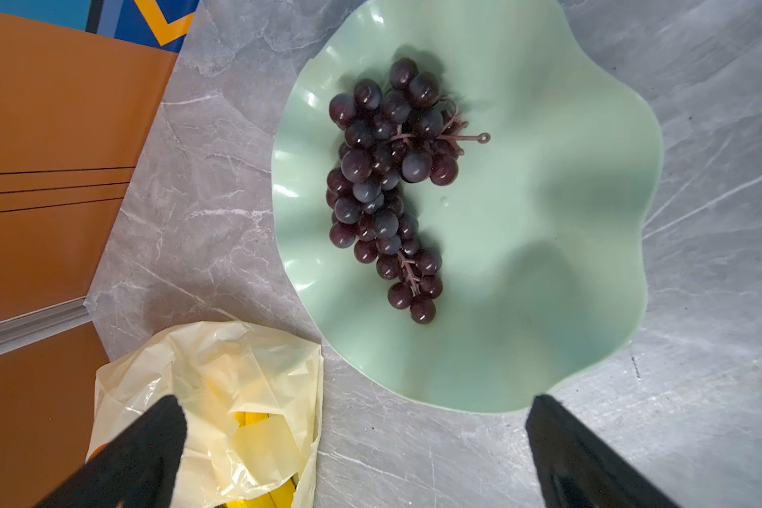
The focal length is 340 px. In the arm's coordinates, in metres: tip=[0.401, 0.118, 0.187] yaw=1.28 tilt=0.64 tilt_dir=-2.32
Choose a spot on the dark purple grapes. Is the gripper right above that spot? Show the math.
Dark purple grapes: at (386, 177)
Going straight down, the gripper lands at: (500, 261)
Gap right in the picture ~ -0.066 m
Gap up in the picture ~ 0.051 m
Picture right, in the arm's axes = (cos(yaw), sin(yaw)) = (cos(1.28), sin(1.28)) = (0.287, 0.958)
Picture up, in the arm's axes = (-sin(yaw), cos(yaw)) = (-0.958, 0.287)
Move = gap right * picture right + gap up * picture up = -0.066 * (0.287, 0.958) + 0.051 * (-0.958, 0.287) = (-0.068, -0.049) m
Target = tip + move = (0.401, 0.118) + (-0.068, -0.049) = (0.333, 0.069) m
Distance to move = sqrt((-0.068)**2 + (-0.049)**2) = 0.084 m
Lined up (within 0.02 m)? 0.084 >= 0.02, so no
